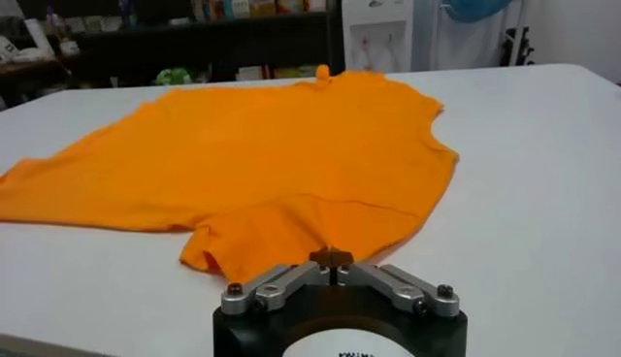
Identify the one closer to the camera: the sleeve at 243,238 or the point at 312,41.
The sleeve at 243,238
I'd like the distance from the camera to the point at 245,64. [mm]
1921 millimeters
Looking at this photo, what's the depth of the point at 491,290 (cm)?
20.7 centimeters
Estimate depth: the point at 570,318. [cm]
18.5 centimeters
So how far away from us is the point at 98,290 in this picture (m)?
0.242 meters
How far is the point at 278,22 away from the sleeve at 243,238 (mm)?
1758 millimeters
